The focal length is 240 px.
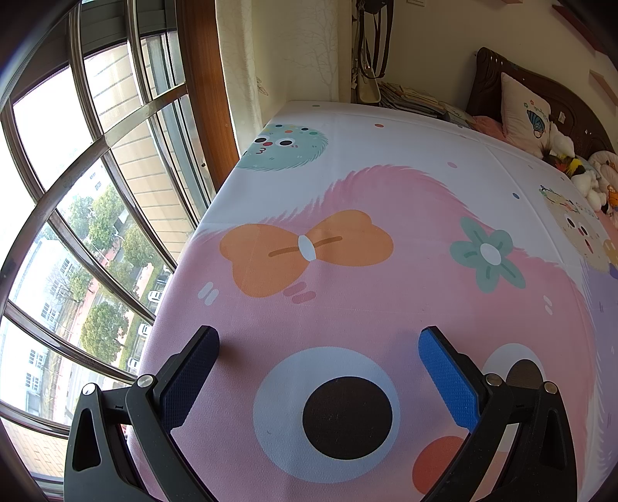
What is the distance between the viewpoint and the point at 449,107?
29.46 inches

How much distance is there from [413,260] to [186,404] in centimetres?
13.6

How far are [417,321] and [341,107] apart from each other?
0.32 metres

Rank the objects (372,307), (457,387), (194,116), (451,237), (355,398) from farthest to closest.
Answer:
(194,116) > (451,237) > (372,307) > (355,398) > (457,387)

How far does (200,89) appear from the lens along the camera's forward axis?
0.30 metres

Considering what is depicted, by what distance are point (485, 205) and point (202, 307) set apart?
0.24m

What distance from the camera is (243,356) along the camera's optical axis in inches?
3.83

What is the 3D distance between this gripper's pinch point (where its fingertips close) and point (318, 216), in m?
0.07

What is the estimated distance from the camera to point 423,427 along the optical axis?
0.08m

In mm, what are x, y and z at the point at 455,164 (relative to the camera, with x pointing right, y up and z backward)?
(154, 108, -219)

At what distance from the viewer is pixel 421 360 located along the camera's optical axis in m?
0.10

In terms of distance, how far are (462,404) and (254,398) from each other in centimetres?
8.1

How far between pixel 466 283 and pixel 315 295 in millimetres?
94

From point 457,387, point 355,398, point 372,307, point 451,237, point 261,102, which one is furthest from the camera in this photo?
point 261,102

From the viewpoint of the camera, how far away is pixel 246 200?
0.518ft

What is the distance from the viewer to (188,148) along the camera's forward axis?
38.2 cm

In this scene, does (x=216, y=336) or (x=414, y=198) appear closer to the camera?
(x=216, y=336)

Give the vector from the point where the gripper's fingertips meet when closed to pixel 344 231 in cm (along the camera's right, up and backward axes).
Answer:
(1.7, 5.4, -1.5)

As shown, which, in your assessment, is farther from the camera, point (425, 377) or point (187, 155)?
point (187, 155)

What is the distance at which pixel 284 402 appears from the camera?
8.7 centimetres

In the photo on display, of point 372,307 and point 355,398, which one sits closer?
point 355,398

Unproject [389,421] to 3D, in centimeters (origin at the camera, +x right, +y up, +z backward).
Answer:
(3.1, -6.8, -8.2)

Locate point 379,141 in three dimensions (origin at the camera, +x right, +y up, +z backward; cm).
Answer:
(6.8, 13.1, -23.1)

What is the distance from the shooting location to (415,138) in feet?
0.81

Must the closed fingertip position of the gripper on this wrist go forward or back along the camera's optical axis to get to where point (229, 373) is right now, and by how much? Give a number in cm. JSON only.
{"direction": "back", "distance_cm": 3.8}

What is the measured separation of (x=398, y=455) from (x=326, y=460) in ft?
0.10

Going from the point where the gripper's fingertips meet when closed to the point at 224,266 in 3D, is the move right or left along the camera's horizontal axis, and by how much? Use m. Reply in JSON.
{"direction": "left", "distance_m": 0.051}
